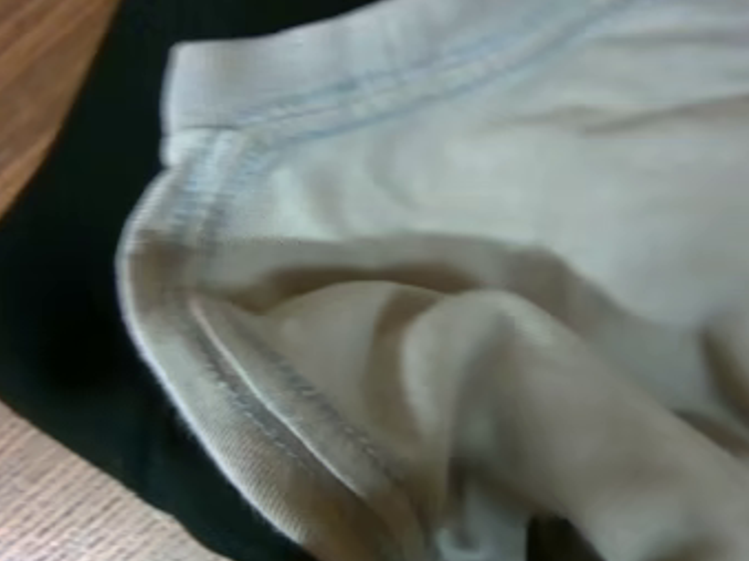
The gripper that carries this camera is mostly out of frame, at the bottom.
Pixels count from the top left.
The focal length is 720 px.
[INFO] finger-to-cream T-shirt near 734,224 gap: 65 millimetres
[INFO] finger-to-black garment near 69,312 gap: 94 millimetres
